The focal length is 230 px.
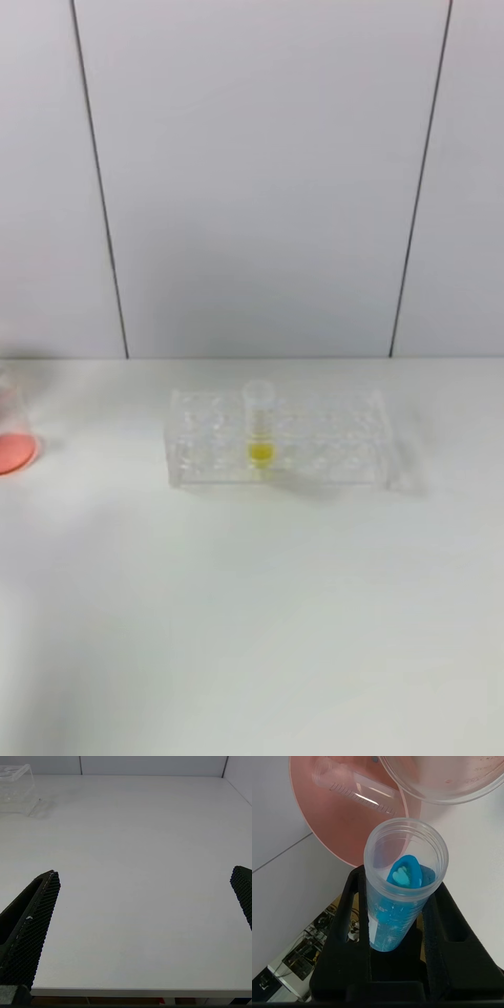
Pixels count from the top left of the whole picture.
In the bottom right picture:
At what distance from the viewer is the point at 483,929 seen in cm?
32.7

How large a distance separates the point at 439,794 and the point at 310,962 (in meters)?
2.833

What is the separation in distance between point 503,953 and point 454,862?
16.4 centimetres

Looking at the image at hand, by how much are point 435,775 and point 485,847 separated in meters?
0.095

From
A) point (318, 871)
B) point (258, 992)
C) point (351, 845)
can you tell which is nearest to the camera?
point (351, 845)

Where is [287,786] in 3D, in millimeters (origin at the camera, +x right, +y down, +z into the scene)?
(-134, -141, 328)

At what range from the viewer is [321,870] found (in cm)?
56.5

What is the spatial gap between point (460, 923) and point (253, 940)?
0.509m

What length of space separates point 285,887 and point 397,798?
0.334 metres

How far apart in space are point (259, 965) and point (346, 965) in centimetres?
61.1

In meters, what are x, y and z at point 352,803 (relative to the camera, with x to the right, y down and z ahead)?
(-0.033, -0.101, 0.289)

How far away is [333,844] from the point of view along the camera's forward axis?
28.4cm

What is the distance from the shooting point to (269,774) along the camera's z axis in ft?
0.954

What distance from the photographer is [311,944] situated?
9.189ft

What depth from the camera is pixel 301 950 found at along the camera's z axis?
2752 mm

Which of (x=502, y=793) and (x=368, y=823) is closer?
(x=502, y=793)

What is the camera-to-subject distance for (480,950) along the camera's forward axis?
2.92 inches

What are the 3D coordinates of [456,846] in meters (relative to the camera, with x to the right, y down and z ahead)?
(0.093, -0.042, 0.268)

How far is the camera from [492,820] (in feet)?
0.740

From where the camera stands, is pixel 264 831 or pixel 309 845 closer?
pixel 264 831

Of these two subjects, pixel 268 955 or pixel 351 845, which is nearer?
pixel 351 845

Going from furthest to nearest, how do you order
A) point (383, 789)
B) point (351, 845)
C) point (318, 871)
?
1. point (318, 871)
2. point (351, 845)
3. point (383, 789)

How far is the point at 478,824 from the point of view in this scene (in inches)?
9.33
